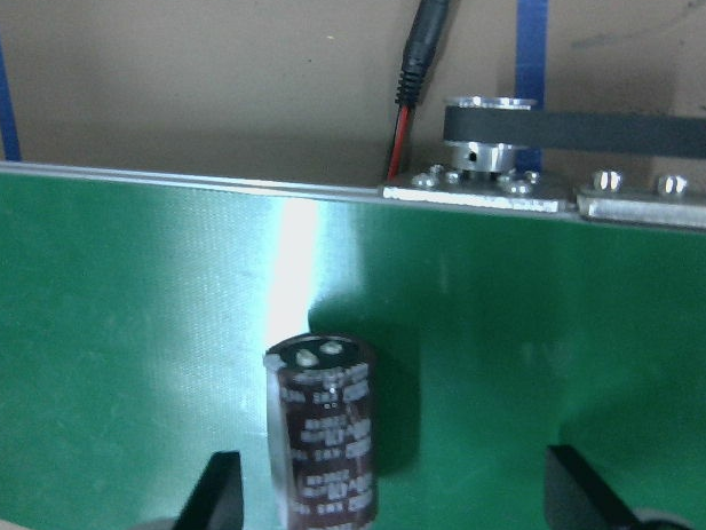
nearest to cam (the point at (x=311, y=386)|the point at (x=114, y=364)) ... The point at (x=311, y=386)
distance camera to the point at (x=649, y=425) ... 0.136 m
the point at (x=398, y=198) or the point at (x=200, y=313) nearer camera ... The point at (x=398, y=198)
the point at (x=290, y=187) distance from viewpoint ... 0.157 m
